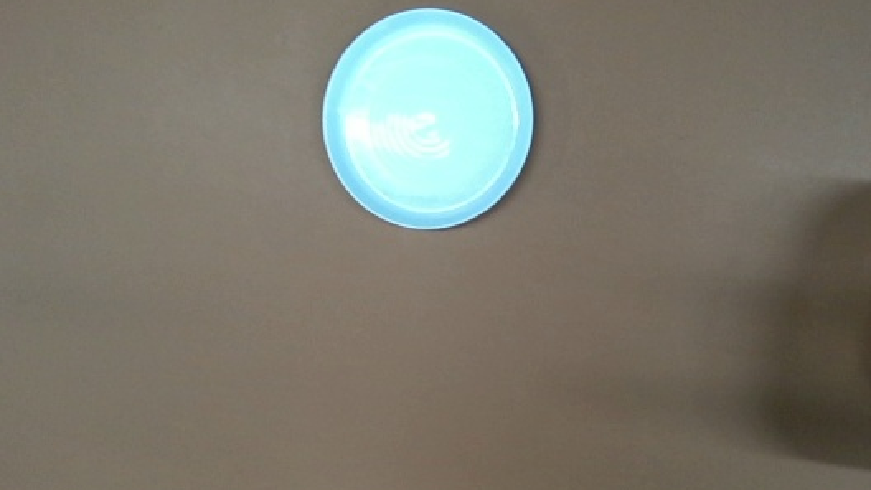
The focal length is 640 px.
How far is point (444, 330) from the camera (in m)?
0.613
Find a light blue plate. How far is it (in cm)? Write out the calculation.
Position in the image: (428, 103)
Endpoints: (428, 9), (428, 228)
Span in pixels = 228 - 9 = 219 px
Real span: about 18.5 cm
Distance from the camera = focal length * real span / span in pixels = 640 * 18.5 / 219 = 54.1 cm
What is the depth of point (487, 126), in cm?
55.8
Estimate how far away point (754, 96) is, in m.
0.539
